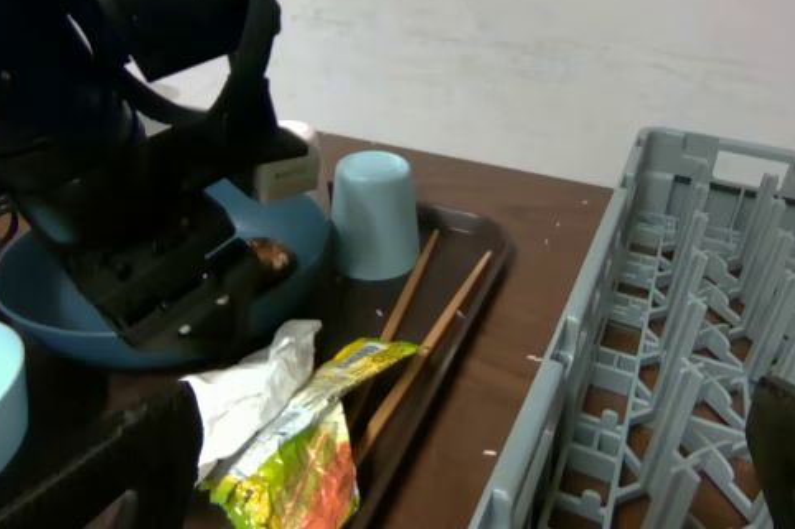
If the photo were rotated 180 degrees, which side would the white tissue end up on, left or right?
right

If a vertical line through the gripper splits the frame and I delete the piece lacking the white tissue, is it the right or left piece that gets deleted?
right

